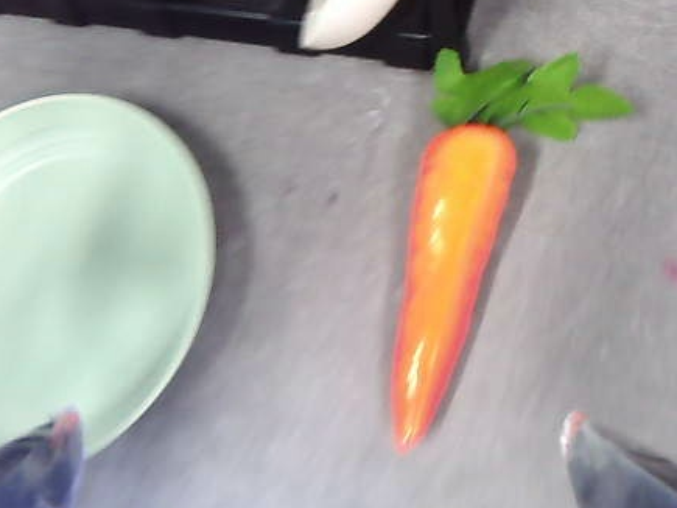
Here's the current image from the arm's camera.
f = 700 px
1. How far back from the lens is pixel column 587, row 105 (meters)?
0.311
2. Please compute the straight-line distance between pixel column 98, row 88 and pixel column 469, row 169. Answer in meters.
0.233
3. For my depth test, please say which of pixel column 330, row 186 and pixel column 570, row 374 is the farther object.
pixel column 330, row 186
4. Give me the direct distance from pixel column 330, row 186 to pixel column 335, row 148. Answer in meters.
0.021
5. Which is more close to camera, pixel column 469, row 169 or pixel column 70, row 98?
pixel column 469, row 169
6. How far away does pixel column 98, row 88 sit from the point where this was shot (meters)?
0.415
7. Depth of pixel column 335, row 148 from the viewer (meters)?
0.364
